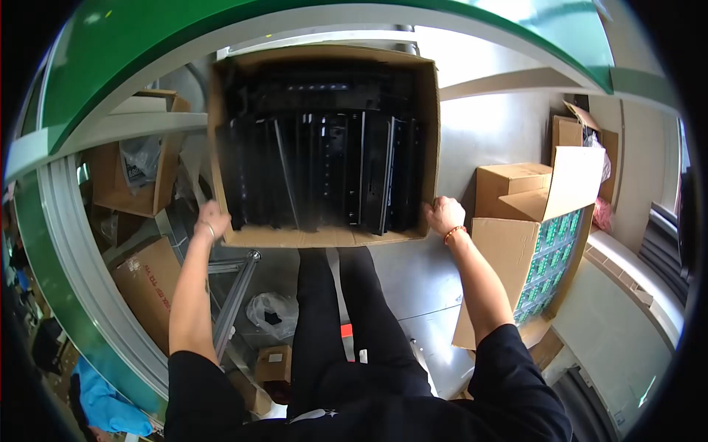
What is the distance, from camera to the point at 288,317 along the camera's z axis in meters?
1.07

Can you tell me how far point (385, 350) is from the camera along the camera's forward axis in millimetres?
502

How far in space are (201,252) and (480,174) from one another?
1113 mm

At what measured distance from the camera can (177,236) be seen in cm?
76.0

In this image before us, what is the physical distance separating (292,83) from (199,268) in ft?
1.28

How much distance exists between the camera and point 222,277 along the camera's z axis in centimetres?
110.5

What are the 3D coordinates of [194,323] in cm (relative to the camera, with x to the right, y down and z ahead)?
(-22.6, 14.5, 24.6)

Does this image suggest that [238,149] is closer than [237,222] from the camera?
Yes

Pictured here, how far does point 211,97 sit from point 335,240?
0.41 meters

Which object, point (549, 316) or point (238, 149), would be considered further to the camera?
point (549, 316)

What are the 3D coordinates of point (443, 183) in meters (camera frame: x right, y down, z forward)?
(0.420, -0.181, 0.954)

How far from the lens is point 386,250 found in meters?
1.11

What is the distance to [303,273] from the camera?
71.6 centimetres

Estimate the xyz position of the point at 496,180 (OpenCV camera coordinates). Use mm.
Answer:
(607, -181, 796)

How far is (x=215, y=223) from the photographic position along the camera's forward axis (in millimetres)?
375

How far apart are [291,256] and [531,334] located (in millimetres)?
1428

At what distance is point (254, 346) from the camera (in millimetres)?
1286

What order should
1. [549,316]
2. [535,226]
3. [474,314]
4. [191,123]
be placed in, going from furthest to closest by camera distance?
[549,316] > [535,226] > [191,123] > [474,314]

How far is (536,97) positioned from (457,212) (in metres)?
1.09

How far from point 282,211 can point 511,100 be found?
1173 mm

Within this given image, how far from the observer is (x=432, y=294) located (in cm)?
127.3

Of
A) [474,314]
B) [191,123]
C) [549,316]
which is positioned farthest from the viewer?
[549,316]

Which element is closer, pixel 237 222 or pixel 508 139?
pixel 237 222
